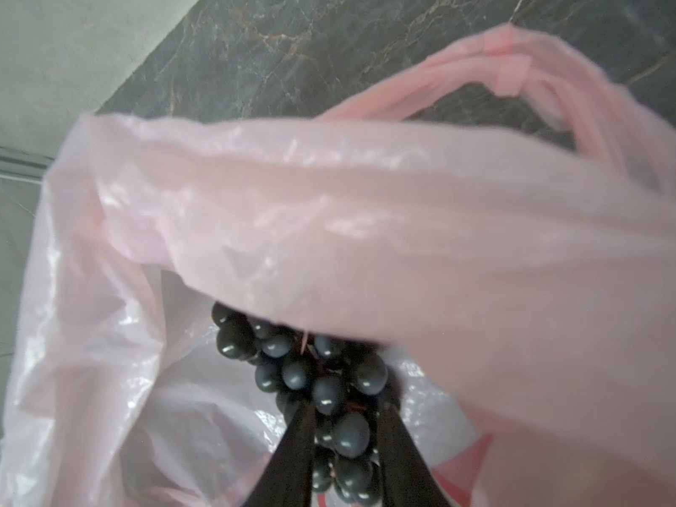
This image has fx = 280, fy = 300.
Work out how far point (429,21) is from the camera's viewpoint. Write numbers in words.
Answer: Fifteen centimetres.
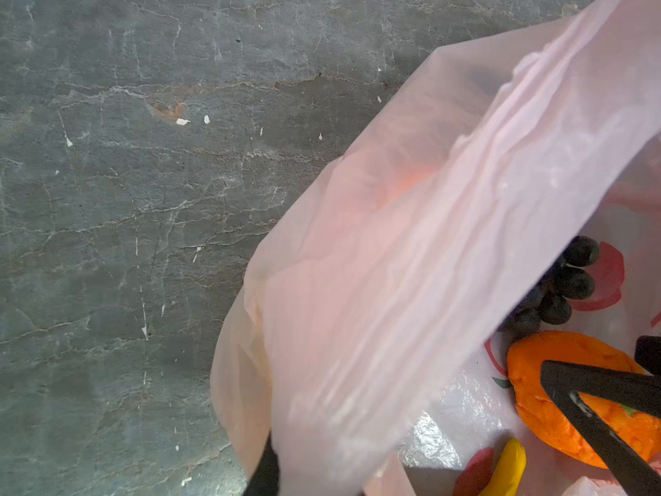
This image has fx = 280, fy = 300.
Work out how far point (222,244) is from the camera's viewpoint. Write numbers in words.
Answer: Fifteen centimetres.
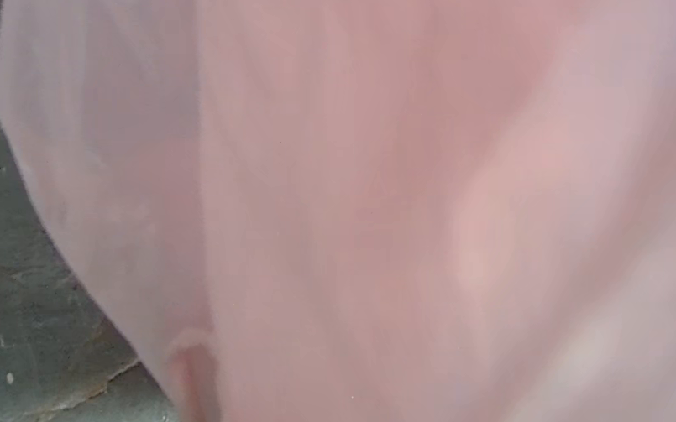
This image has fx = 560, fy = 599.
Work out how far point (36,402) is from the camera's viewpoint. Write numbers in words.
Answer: Thirteen centimetres.
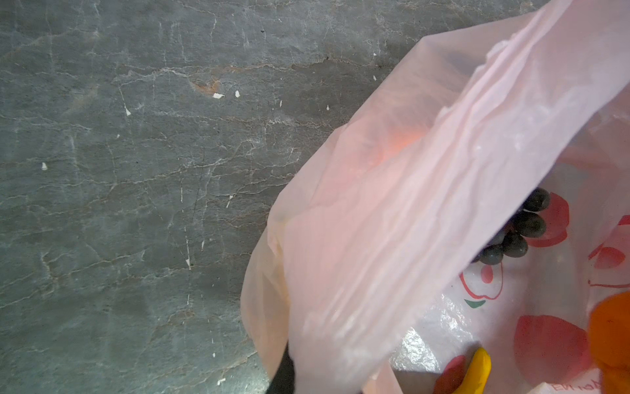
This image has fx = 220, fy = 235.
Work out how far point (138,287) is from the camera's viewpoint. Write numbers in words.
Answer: Thirteen centimetres.
